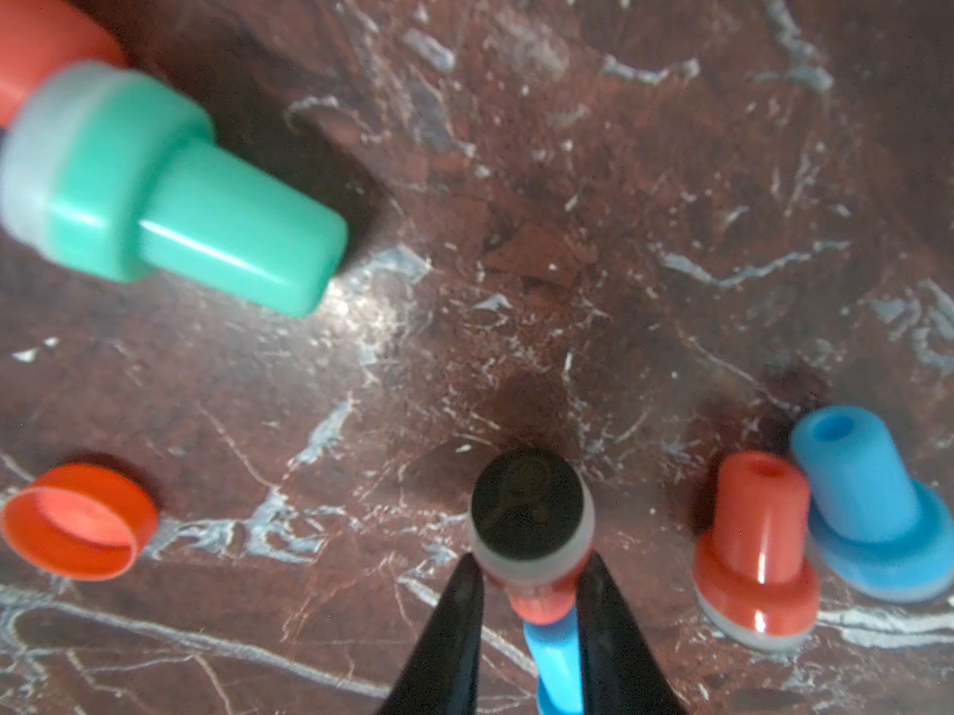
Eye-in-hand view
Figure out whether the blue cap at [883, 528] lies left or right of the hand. Right.
